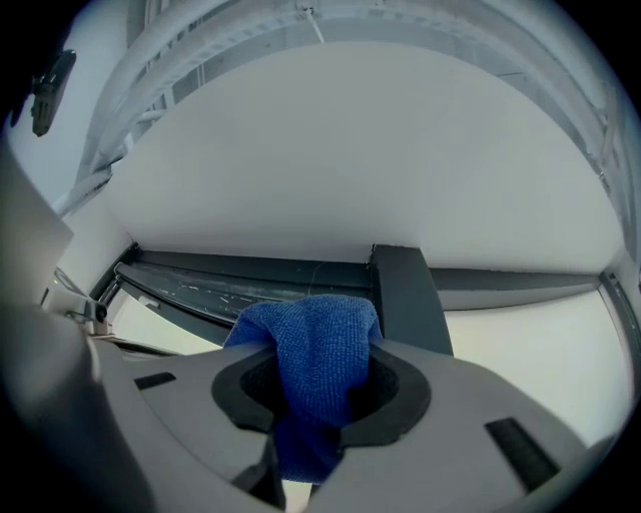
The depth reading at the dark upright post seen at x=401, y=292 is 0.172 m.
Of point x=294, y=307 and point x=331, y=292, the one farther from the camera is point x=331, y=292.
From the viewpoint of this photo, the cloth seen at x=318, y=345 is 0.070 m away.
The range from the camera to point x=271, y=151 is 0.157 m.
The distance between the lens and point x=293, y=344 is 0.071 m.
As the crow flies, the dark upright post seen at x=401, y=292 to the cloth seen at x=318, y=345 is 0.142 m.
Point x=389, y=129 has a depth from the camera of 0.123 m.
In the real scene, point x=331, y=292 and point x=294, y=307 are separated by 0.150 m, point to point.
